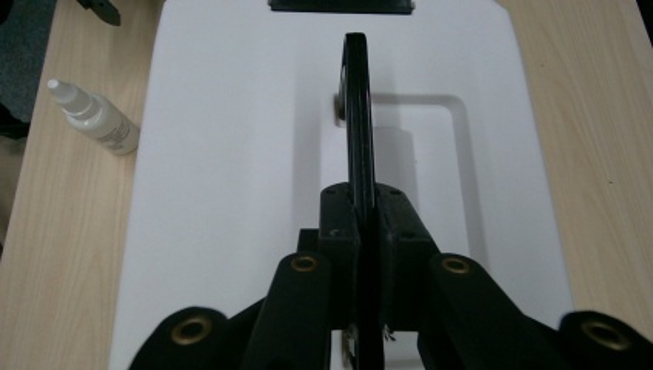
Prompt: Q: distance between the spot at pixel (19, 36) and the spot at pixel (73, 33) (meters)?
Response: 1.068 meters.

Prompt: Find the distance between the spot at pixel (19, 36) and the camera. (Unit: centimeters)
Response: 104.1 centimeters.

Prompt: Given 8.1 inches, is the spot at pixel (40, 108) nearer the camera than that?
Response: No.

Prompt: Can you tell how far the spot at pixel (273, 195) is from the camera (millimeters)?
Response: 133 millimeters.

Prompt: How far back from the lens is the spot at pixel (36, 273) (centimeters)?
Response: 25.8 centimeters.

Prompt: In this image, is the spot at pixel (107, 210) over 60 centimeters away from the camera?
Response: No.

